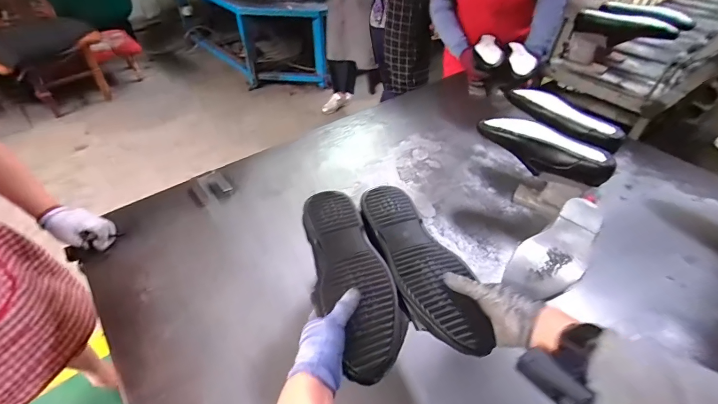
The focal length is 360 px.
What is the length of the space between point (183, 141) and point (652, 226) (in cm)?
239.9

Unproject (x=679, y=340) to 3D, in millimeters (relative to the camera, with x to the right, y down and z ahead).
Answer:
(608, 263, 678)

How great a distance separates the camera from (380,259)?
0.54 metres

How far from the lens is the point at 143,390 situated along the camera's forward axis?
58.2 cm

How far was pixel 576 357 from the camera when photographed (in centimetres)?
37.4

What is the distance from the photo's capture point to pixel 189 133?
7.778 ft

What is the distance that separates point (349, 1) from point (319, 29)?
455mm

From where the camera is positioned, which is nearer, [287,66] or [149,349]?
[149,349]

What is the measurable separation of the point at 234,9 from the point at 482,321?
2.69 metres

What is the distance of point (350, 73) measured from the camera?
2365 millimetres

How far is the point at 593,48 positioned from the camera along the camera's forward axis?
1.21 metres

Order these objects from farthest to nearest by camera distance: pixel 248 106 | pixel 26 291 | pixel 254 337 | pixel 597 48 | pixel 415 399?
pixel 248 106, pixel 597 48, pixel 26 291, pixel 254 337, pixel 415 399

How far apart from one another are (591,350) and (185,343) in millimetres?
632

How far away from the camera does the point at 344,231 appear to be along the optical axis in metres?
0.59

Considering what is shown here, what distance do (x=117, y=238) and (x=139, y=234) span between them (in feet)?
0.14

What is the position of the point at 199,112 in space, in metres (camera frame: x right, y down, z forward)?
(-1.121, -0.630, 2.502)

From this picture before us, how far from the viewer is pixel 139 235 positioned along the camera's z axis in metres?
0.83

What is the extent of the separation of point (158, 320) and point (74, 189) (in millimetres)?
1832

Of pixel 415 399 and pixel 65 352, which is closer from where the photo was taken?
pixel 415 399

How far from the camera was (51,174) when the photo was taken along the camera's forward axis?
213.8 cm

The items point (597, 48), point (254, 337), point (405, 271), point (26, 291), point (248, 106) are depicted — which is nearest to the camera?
point (405, 271)

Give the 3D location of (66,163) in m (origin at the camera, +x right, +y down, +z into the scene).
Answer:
(-1.788, -0.234, 2.180)

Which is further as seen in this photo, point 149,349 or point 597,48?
point 597,48
